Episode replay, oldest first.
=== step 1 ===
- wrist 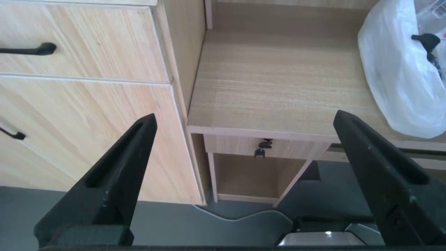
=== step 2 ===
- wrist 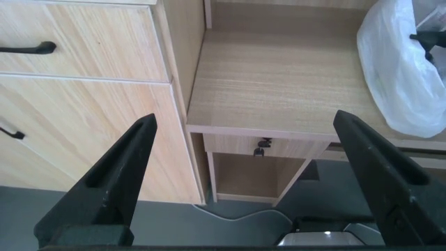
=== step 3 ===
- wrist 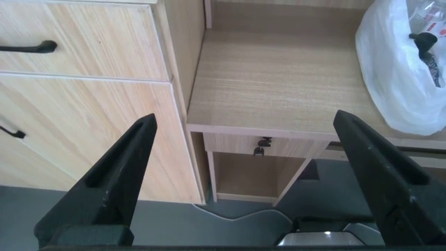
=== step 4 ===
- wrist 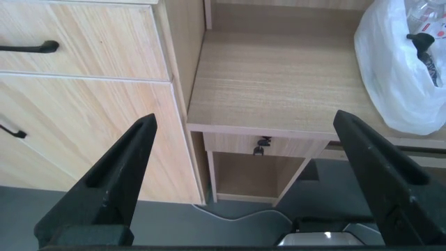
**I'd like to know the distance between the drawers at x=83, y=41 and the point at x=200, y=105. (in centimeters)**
22.6 cm

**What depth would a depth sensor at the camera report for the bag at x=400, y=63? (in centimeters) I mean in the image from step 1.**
39.8 cm

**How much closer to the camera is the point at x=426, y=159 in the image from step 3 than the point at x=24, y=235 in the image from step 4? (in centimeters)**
46.7 cm

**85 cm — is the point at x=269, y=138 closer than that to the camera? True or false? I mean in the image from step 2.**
True

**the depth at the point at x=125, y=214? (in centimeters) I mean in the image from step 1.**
9.0 cm

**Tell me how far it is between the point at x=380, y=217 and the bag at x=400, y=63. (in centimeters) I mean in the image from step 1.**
42.4 cm

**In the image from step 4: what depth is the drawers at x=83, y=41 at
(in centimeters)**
31.1 cm

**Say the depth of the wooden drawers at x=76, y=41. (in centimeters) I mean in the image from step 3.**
30.8 cm

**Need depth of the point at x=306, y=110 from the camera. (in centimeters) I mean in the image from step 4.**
46.8 cm

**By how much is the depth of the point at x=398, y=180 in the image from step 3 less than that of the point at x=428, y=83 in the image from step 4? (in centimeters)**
27.1 cm

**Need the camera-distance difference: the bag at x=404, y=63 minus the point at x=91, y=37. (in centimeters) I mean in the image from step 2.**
9.0 cm

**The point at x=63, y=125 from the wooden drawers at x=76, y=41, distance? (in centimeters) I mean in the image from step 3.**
25.2 cm

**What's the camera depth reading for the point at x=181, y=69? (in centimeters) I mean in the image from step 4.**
38.8 cm

